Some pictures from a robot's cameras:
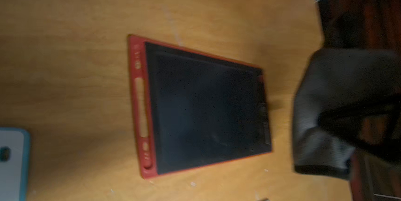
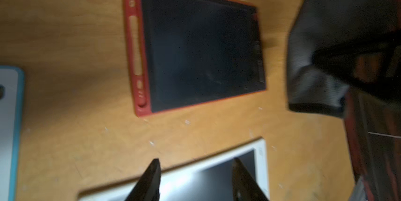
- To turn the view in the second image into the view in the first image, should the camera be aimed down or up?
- up
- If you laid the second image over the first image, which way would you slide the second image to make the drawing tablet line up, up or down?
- down
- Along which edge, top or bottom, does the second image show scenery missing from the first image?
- bottom
